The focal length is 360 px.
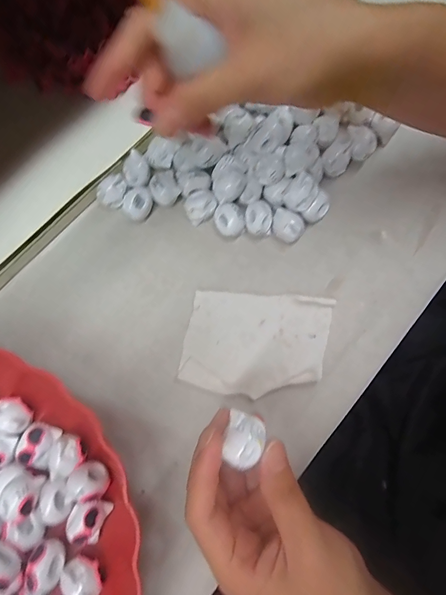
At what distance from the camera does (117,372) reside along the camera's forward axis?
10.15 inches

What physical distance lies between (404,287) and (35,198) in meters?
0.29

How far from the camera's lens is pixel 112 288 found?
0.896 ft

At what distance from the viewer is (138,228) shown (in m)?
0.28

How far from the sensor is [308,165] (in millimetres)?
258

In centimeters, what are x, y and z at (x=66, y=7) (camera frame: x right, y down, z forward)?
(-12.3, -22.7, 27.9)

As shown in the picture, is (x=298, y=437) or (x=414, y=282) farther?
(x=414, y=282)

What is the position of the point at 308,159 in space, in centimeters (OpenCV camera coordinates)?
(6.1, -9.9, 25.6)

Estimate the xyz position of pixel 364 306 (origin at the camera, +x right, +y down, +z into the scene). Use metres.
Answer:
(0.105, 0.006, 0.266)

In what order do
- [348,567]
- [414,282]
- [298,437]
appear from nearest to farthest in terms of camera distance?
[348,567], [298,437], [414,282]

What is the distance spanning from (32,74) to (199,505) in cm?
33.2

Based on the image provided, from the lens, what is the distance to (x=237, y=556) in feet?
0.55

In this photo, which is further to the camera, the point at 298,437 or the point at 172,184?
the point at 172,184

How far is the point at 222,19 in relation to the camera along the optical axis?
0.15m

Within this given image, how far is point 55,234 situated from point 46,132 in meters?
0.09

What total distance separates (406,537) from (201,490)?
22.2 cm

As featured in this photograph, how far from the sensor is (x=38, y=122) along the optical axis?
28.8 centimetres

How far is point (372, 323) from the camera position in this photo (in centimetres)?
26.1

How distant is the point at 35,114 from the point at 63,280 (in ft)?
0.46

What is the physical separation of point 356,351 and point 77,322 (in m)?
0.21

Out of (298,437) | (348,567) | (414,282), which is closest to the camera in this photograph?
(348,567)

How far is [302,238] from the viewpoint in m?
0.28
